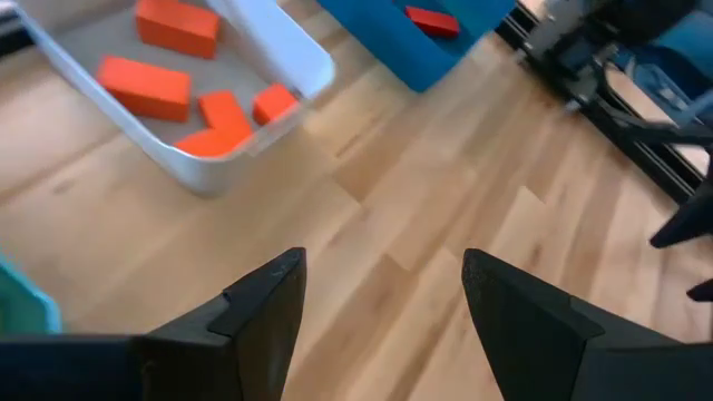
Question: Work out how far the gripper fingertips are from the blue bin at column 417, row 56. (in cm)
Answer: The distance separating the blue bin at column 417, row 56 from the fingertips is 32.4 cm.

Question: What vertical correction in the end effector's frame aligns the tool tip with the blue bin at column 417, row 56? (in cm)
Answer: The TCP, moving up or down in the gripper's frame to center on the blue bin at column 417, row 56, needs to go 7.2 cm up.

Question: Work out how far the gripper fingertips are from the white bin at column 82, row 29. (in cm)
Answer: The distance separating the white bin at column 82, row 29 from the fingertips is 33.8 cm.

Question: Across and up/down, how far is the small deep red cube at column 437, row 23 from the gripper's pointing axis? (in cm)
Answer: To center the small deep red cube at column 437, row 23 on the tool axis, the gripper moves 8.6 cm to the right and 11.4 cm up.

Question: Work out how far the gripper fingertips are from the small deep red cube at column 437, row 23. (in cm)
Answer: The distance separating the small deep red cube at column 437, row 23 from the fingertips is 42.6 cm.

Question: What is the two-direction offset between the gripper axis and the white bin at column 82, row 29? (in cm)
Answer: The alignment correction needed for the white bin at column 82, row 29 in the gripper's own frame is 23.6 cm to the left and 9.0 cm up.

